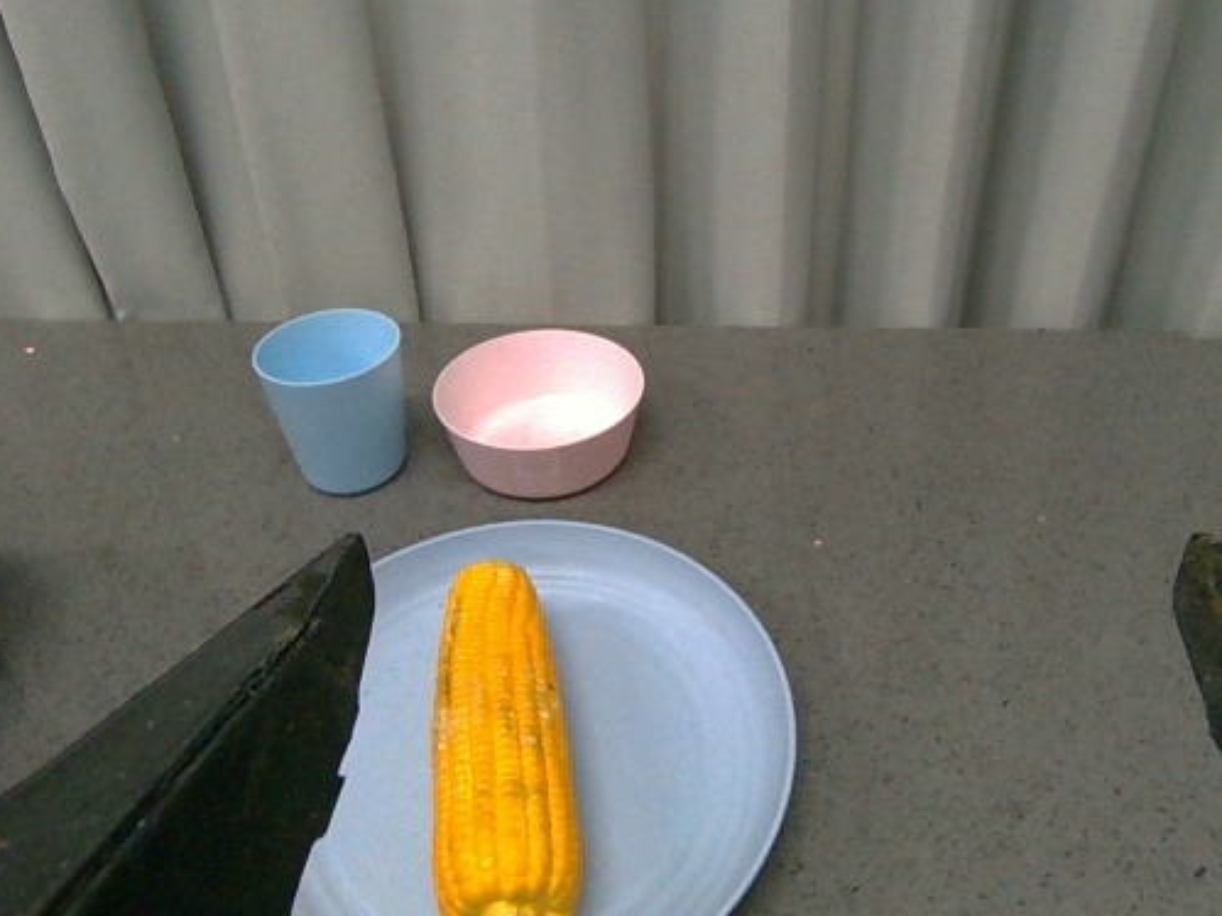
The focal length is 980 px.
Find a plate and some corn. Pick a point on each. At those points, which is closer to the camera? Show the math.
Plate: pixel (669, 669), depth ≈ 42.8 cm
Corn: pixel (508, 831), depth ≈ 31.7 cm
Depths: 31.7 < 42.8
Closer: corn
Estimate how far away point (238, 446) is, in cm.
58.8
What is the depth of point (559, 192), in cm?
64.7
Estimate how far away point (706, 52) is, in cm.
62.5
